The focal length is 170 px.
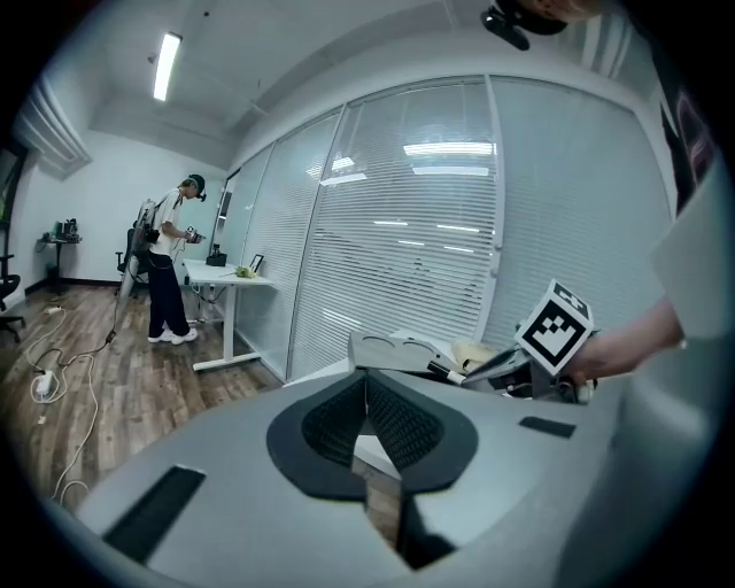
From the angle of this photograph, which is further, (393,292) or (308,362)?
(308,362)

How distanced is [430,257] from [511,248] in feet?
1.125

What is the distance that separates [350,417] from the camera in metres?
0.088

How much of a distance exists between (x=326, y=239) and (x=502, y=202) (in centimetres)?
94.0

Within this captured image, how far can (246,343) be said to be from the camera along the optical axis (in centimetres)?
154.3

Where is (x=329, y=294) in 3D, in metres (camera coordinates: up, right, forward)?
(-0.030, -0.215, 1.014)

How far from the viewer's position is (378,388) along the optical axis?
0.093m

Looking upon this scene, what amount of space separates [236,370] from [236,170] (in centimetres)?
307.1

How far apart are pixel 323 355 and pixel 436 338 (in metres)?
0.689

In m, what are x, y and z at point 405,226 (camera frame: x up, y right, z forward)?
(0.300, 0.194, 0.787)

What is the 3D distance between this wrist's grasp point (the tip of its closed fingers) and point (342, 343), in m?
0.892

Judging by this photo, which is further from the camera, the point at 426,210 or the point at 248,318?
the point at 248,318

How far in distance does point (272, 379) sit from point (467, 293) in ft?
4.822

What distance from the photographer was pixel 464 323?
0.647 m

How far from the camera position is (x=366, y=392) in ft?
0.330

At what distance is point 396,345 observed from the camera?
0.418 m

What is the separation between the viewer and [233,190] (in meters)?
2.104

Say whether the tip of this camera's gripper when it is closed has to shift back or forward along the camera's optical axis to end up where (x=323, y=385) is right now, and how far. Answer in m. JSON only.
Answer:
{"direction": "back", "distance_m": 0.023}

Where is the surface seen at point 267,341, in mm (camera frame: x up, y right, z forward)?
(-455, -854, 1358)

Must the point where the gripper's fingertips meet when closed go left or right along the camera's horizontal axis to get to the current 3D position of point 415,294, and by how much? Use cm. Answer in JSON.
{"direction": "right", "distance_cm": 21.6}

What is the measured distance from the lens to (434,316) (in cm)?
71.1

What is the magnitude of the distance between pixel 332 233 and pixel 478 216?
0.783 m

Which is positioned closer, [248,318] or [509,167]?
[509,167]

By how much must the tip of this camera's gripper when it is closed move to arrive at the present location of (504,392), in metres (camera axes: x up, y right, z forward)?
(-0.080, 0.173, 0.059)

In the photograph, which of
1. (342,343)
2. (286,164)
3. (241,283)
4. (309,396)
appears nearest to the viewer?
(309,396)

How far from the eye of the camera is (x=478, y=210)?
0.624 meters

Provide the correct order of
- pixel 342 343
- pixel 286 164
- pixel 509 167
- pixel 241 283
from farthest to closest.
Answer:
pixel 286 164 > pixel 241 283 > pixel 342 343 > pixel 509 167
